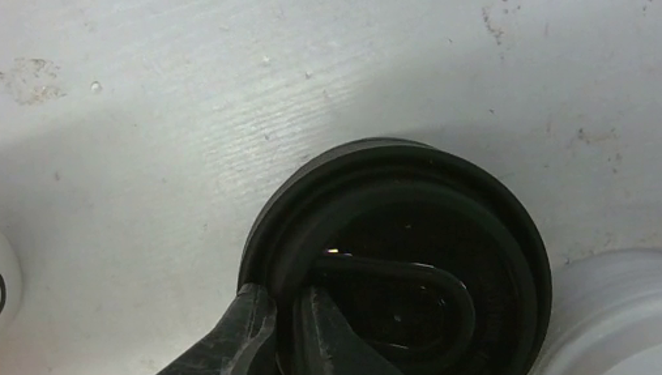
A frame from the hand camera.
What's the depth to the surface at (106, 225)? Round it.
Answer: Around 22 cm.
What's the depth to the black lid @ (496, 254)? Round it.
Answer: Around 15 cm.
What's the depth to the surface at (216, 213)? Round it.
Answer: Around 22 cm.
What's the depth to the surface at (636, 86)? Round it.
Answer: Around 20 cm.
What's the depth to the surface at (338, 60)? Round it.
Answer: Around 21 cm.
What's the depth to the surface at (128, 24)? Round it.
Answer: Around 21 cm.
